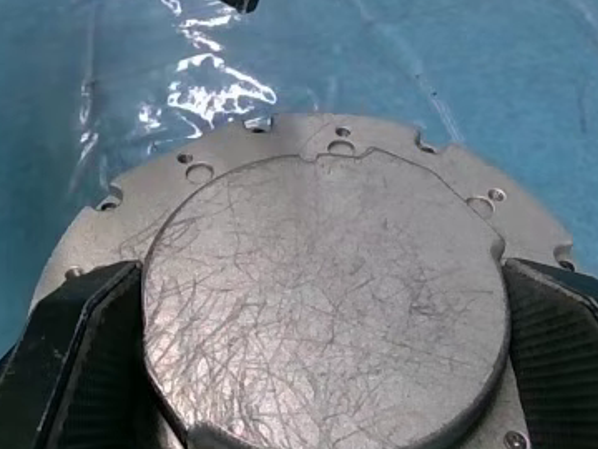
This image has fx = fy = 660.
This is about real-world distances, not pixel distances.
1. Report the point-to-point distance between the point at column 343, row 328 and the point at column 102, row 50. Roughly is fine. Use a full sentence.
As the crow flies, the point at column 343, row 328 to the point at column 102, row 50 is 19 cm.
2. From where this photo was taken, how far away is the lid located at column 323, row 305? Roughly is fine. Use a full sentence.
From the viewpoint of this photo, the lid located at column 323, row 305 is 10 cm away.
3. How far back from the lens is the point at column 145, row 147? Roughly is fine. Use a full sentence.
The point at column 145, row 147 is at a depth of 20 cm.
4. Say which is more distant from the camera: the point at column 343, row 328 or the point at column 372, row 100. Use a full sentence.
Seen from the camera, of the point at column 343, row 328 and the point at column 372, row 100 the further one is the point at column 372, row 100.
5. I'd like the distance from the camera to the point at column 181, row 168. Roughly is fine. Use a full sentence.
Judging by eye, the point at column 181, row 168 is 12 cm from the camera.
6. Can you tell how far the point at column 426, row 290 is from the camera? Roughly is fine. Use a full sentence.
Along the camera's viewing axis, the point at column 426, row 290 is 10 cm out.
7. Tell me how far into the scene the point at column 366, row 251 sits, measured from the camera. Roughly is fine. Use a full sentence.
The range from the camera to the point at column 366, row 251 is 10 cm.
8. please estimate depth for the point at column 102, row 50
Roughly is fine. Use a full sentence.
The point at column 102, row 50 sits 24 cm from the camera.
